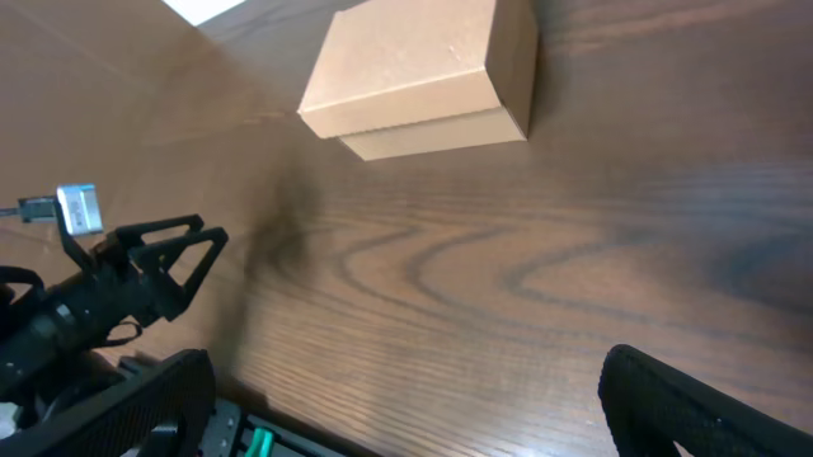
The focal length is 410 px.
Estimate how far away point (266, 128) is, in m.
0.634
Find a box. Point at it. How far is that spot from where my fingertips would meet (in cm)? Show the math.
Where the fingertips would meet: pixel (401, 378), depth: about 9.5 cm
Box: pixel (422, 81), depth: about 32.4 cm
Forward = object depth - fingertip depth = 32.4 - 9.5 = 22.9 cm
Right of the fingertips: about 1.6 cm
Down from the fingertips: about -14.9 cm
Total distance = sqrt(forward^2 + right^2 + down^2) = sqrt(22.9^2 + 1.6^2 + (-14.9)^2) = 27.4 cm
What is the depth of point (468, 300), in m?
0.351
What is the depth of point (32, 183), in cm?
79.6
